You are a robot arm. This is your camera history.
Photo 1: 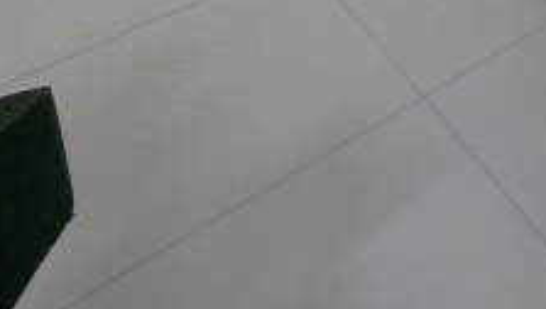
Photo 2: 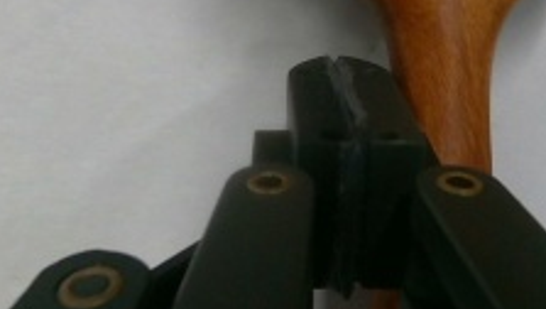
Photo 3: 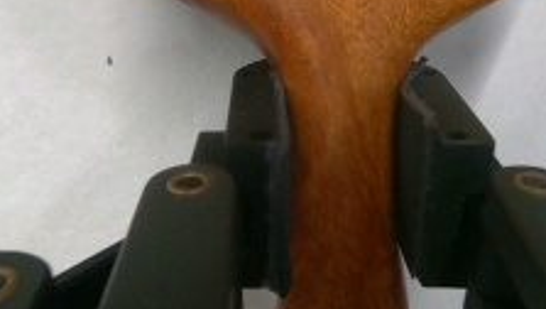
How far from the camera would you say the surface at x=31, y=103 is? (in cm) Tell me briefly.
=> Estimated at 12.2cm.
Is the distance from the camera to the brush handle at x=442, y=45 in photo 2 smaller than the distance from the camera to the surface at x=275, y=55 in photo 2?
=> yes
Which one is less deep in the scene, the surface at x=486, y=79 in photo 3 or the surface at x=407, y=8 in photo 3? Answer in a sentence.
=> It's the surface at x=407, y=8 in photo 3.
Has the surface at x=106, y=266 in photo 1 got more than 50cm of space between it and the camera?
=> no
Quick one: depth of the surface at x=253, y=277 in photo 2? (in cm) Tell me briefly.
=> Depth: 6.0cm.
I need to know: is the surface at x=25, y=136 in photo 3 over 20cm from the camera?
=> no
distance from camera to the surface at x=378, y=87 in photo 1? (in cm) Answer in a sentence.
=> Its depth is about 23.0cm.
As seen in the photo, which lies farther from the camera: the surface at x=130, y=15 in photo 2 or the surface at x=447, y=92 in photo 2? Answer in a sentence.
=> My answer is the surface at x=130, y=15 in photo 2.
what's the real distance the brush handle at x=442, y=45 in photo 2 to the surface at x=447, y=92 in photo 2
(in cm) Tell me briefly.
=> Close to 0.7cm.
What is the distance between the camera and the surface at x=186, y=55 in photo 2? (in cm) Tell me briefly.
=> Somewhere near 11.1cm.
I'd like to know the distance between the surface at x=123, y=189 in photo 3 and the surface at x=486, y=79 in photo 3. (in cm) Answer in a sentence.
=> They're about 9.0cm apart.
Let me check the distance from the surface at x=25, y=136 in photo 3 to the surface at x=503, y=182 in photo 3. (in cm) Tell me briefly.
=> Estimated: 10.0cm.
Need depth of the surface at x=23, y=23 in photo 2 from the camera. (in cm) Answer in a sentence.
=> The surface at x=23, y=23 in photo 2 sits about 10.7cm away.
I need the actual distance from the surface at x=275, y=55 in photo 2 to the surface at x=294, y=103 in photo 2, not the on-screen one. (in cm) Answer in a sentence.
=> The distance is about 2.5cm.
